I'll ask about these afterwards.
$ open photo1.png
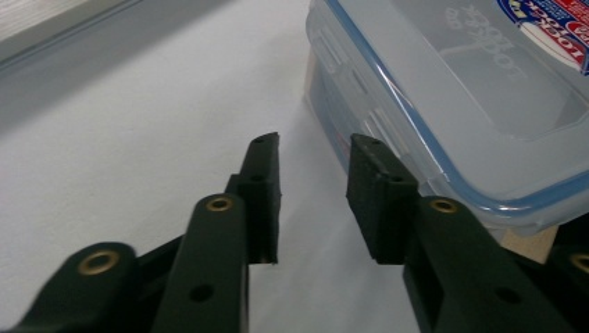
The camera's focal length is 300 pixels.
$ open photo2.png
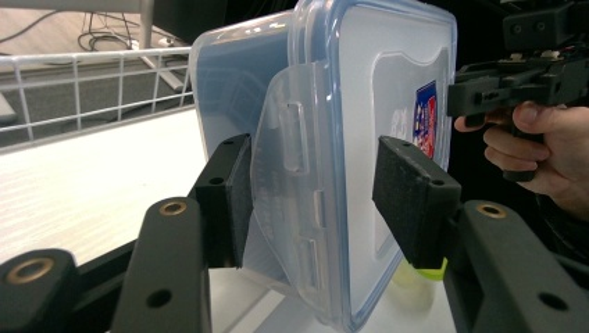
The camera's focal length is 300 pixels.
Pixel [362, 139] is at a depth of 14 cm.
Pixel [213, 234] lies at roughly 8 cm from the camera.
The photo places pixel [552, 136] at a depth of 23 cm.
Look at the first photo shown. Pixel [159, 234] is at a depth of 13 cm.
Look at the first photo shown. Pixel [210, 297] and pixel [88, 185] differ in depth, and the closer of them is pixel [210, 297].
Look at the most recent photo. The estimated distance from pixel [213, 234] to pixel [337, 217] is 5 cm.
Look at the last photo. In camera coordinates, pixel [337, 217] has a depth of 12 cm.
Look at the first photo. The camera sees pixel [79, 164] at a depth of 15 cm.
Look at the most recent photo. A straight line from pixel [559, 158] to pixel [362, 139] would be 22 cm long.
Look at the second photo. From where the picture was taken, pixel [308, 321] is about 37 cm away.
